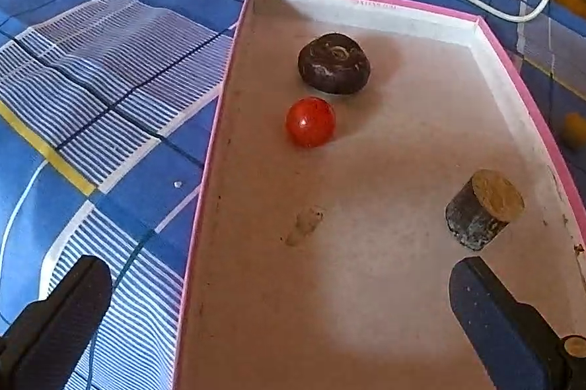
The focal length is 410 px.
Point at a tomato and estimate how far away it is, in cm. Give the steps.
Pixel: (310, 117)
Opposite edges: (285, 122), (335, 122)
Apparent size = 335 - 285 = 50 px
Actual size ~ 2.5 cm
Distance from the camera = focal length * actual size / apparent size = 410 * 2.5 / 50 = 20.5 cm
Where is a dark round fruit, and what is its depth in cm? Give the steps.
Pixel: (332, 64)
Opposite edges: (297, 63), (369, 63)
Apparent size = 369 - 297 = 72 px
Actual size ~ 4.4 cm
Distance from the camera = focal length * actual size / apparent size = 410 * 4.4 / 72 = 25.1 cm
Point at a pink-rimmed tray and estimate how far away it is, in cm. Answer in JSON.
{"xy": [328, 371], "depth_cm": 13.8}
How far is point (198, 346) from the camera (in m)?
0.139
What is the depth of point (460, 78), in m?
0.276
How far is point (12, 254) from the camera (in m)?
0.178
